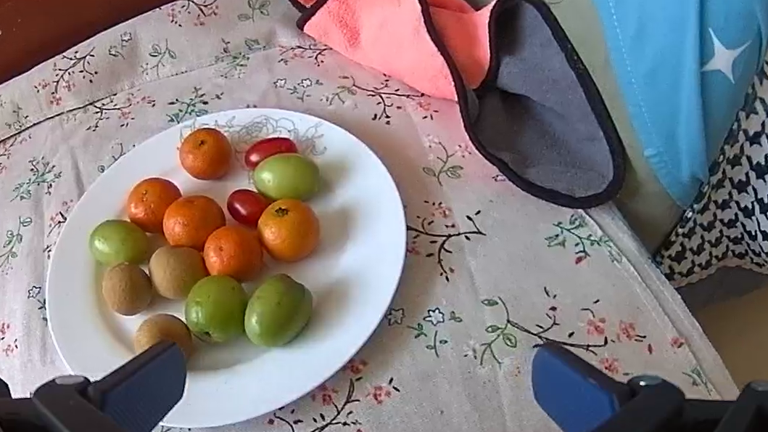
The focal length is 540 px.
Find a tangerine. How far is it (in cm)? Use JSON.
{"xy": [193, 218], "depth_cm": 27.9}
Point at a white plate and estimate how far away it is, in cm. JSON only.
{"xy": [238, 382], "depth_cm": 24.2}
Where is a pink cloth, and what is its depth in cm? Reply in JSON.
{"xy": [374, 17], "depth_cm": 39.1}
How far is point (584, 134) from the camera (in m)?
0.289
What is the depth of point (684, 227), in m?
0.306
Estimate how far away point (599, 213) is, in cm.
28.7
